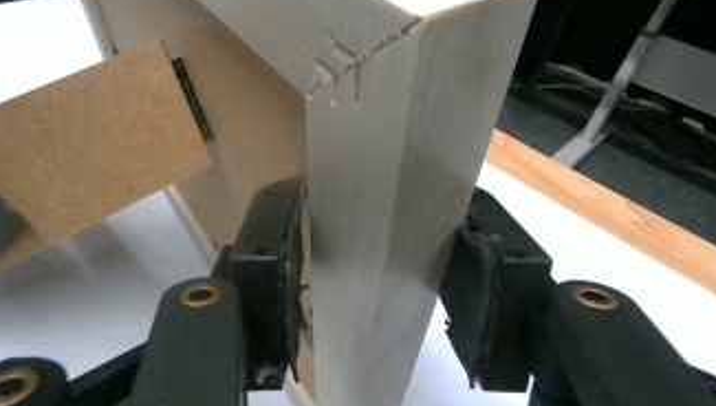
Of the point at <688, 312> and the point at <510, 148>, nearest the camera position is the point at <688, 312>.
The distance from the point at <161, 100> to the point at <31, 20> is 37.6 cm.
Between the point at <203, 195> and the point at <503, 190>, the more distant from the lens is the point at <503, 190>.
